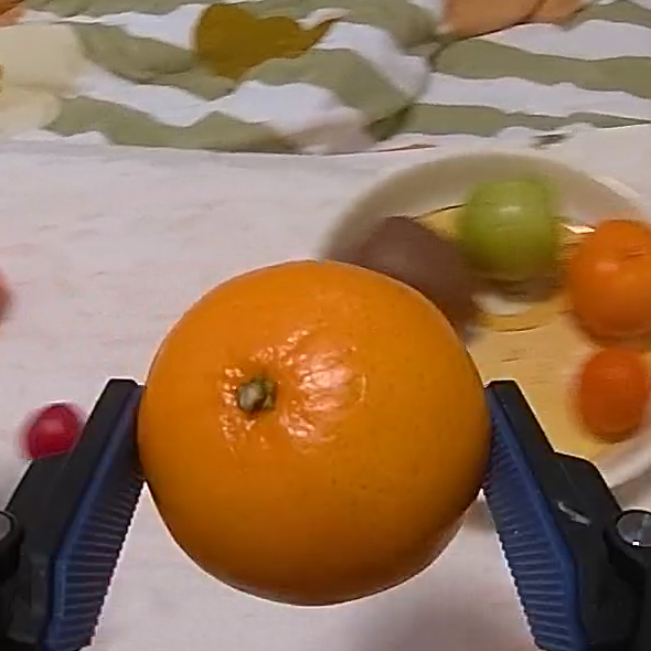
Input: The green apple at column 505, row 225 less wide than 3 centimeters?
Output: No
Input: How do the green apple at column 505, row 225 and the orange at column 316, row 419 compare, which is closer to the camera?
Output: orange
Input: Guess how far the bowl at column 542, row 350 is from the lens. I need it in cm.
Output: 31.0
